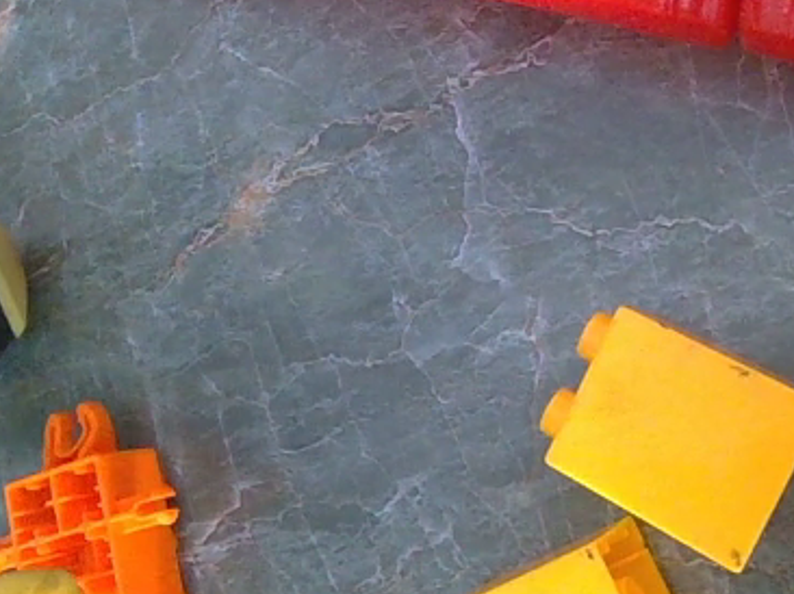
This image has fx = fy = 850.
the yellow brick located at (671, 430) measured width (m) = 0.038
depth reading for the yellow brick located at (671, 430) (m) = 0.145
